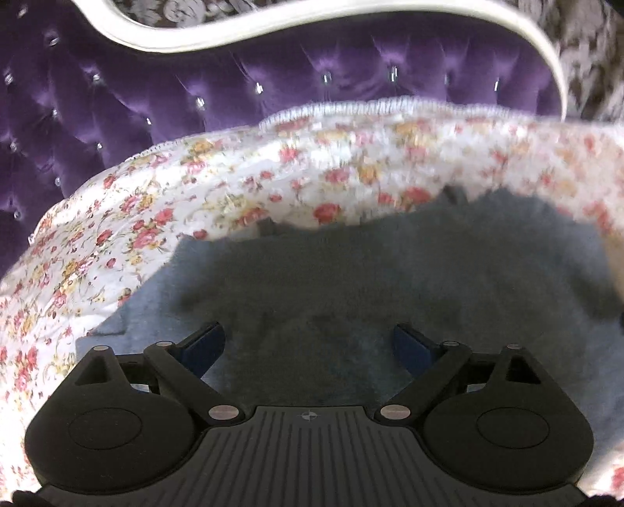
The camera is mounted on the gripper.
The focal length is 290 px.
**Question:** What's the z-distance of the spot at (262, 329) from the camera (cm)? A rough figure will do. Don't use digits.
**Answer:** Sixteen centimetres

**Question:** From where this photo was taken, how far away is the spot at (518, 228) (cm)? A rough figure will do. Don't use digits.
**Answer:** Eighteen centimetres

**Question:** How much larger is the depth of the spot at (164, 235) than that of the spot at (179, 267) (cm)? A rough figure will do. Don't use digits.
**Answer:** Five centimetres

